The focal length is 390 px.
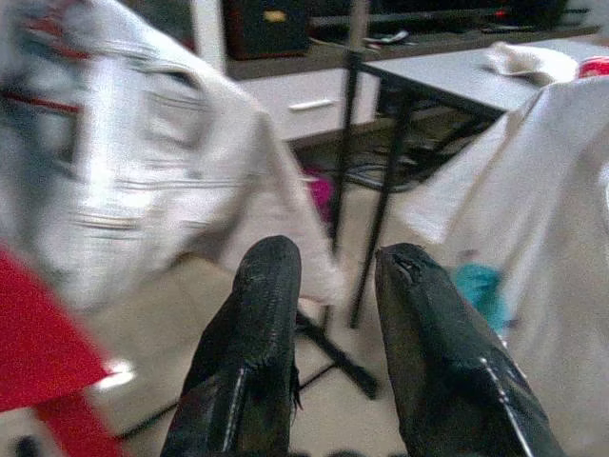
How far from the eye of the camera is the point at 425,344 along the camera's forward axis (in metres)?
0.063

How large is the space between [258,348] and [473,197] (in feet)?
1.263

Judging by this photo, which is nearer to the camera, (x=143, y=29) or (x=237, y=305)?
(x=237, y=305)

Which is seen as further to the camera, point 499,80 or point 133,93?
point 499,80

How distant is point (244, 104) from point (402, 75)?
36.1 centimetres

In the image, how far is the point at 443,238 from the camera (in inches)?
16.47

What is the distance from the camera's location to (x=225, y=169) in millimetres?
418

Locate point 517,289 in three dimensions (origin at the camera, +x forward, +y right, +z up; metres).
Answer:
(0.384, 0.211, -0.061)

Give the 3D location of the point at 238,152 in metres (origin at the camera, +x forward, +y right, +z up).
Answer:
(0.418, -0.075, 0.082)

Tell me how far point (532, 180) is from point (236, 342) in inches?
14.97

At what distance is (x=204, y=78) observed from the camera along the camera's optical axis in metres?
0.372

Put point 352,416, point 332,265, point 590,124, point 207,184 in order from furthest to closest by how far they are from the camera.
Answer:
point 352,416 → point 332,265 → point 207,184 → point 590,124

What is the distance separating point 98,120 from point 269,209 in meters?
0.224

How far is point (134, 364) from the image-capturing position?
2.975 ft

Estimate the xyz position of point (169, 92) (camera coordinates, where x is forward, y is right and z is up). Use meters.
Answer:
(0.375, -0.134, 0.132)

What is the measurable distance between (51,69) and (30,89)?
0.106 feet

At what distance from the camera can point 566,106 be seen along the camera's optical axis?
0.338m

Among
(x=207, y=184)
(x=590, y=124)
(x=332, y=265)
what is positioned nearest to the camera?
(x=590, y=124)

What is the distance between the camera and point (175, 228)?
412mm

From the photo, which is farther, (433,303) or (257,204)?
(257,204)

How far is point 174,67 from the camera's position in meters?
0.365

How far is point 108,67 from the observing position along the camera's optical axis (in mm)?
352

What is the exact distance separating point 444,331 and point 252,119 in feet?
1.237
